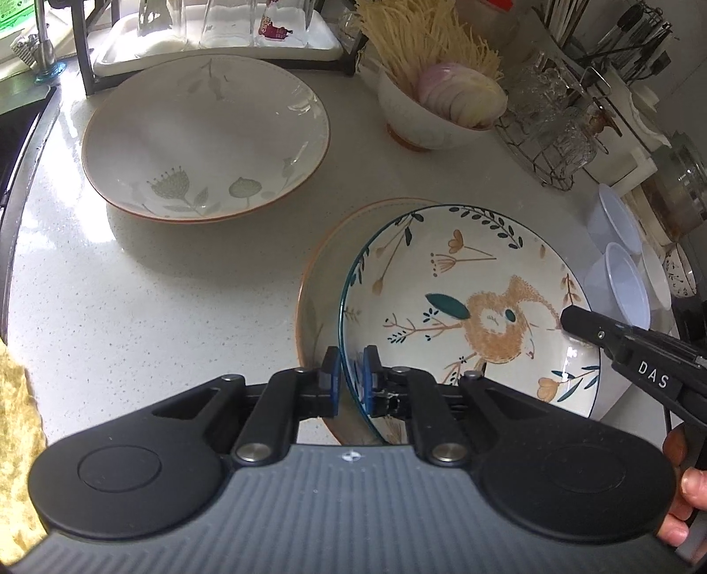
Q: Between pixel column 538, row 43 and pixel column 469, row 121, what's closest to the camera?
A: Looks like pixel column 469, row 121.
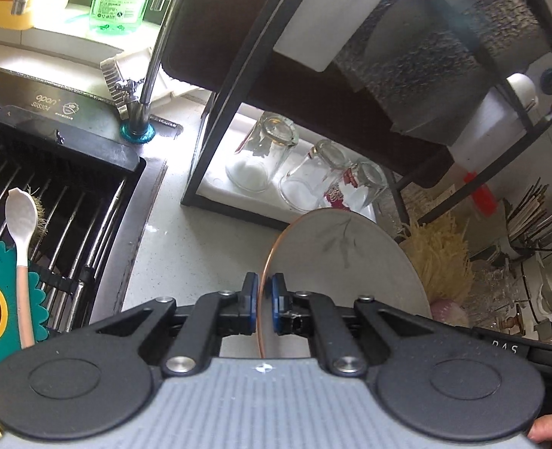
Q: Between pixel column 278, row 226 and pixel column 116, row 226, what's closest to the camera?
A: Looks like pixel column 116, row 226.
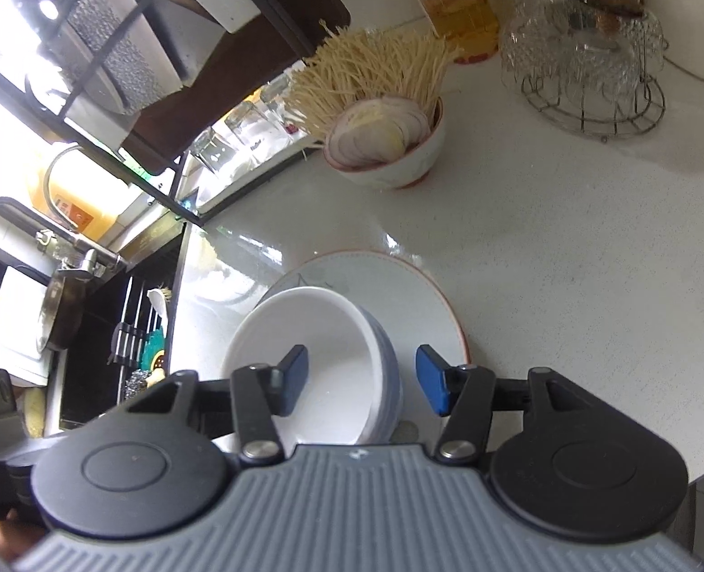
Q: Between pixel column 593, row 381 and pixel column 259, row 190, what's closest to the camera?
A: Looks like pixel column 593, row 381.
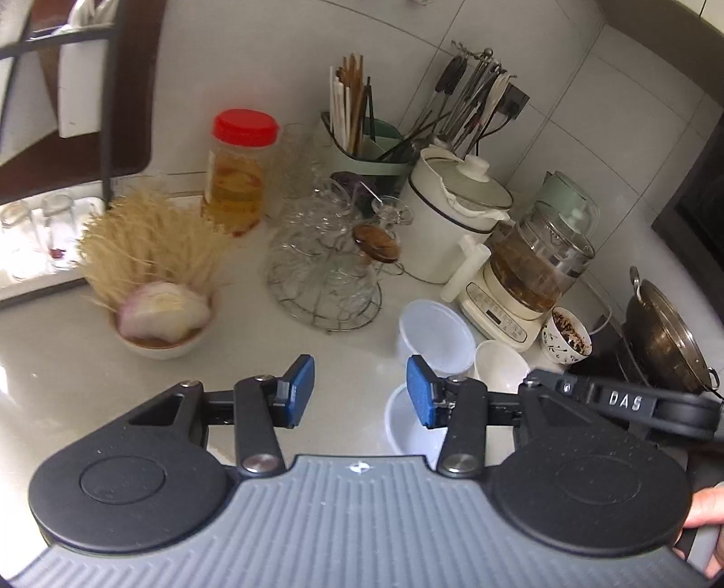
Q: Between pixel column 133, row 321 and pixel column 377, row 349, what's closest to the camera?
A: Looks like pixel column 133, row 321.
